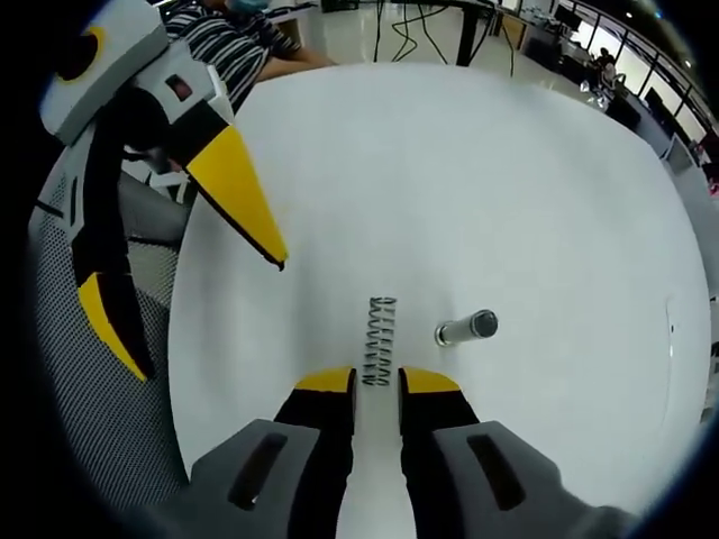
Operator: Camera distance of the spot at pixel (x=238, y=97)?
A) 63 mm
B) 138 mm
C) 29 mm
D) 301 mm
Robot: D
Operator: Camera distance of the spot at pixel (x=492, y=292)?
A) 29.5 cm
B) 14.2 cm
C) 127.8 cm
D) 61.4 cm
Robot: B
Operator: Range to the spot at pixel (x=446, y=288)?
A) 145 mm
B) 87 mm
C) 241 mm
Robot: A
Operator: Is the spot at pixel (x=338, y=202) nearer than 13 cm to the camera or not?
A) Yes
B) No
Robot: B
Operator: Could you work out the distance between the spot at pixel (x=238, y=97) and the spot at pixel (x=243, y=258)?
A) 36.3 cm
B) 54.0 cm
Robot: A
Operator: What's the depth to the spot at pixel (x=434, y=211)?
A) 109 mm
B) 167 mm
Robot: B
